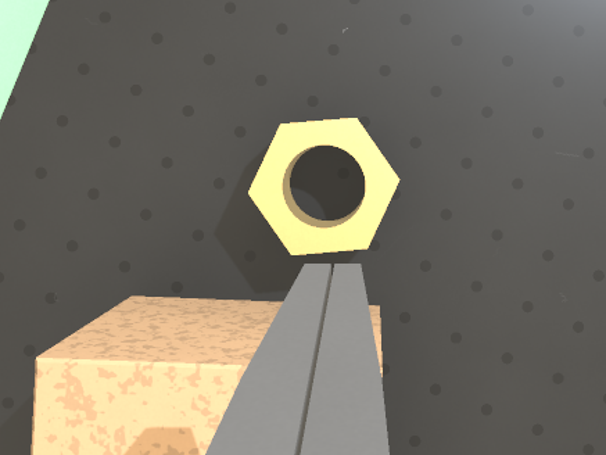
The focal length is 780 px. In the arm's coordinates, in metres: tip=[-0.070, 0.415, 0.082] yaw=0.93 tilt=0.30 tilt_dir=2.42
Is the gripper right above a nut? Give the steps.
Nut: at (290, 214)
Where the gripper would land: (350, 230)
Error right in the image ≈ -0.017 m
Error up in the image ≈ 0.005 m
Image right, in the arm's axes = (cos(yaw), sin(yaw)) = (cos(0.93), sin(0.93)) = (0.598, 0.802)
Image up, in the arm's axes = (-sin(yaw), cos(yaw)) = (-0.802, 0.598)
Move = error right · image right + error up · image up = -0.017 · (0.598, 0.802) + 0.005 · (-0.802, 0.598) = (-0.014, -0.011) m
New position = tip + move = (-0.070, 0.415) + (-0.014, -0.011) = (-0.084, 0.404) m
Length of the move = √((-0.014)² + (-0.011)²) = 0.018 m
Lined up (within 0.02 m)? 0.018 < 0.02, so yes
